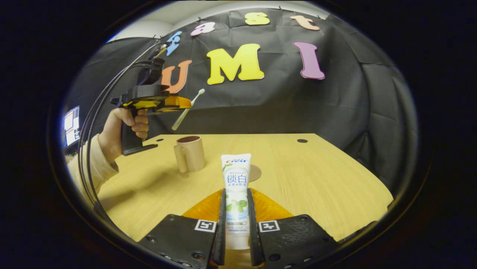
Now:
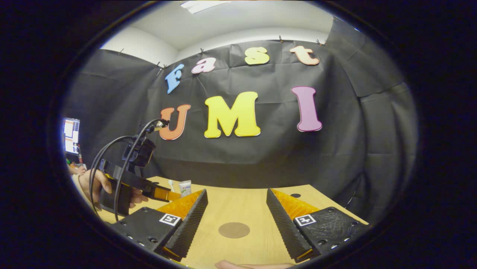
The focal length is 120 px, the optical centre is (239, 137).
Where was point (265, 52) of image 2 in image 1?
[265, 16]
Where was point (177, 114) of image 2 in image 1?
[179, 69]
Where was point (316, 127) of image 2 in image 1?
[319, 76]
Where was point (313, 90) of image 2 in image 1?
[314, 47]
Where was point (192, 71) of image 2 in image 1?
[191, 34]
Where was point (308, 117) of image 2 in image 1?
[311, 67]
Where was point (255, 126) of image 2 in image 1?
[259, 70]
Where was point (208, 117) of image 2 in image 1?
[210, 66]
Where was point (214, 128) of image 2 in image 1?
[217, 75]
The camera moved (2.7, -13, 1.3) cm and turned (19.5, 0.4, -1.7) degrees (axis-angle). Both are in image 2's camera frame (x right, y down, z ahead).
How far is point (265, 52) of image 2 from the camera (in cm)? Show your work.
Same point in image 1: (265, 16)
Lens distortion: too large to triangulate
Estimated depth: about 76.0 cm
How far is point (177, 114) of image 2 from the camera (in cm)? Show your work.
Same point in image 1: (179, 69)
Lens distortion: too large to triangulate
Estimated depth: about 80.6 cm
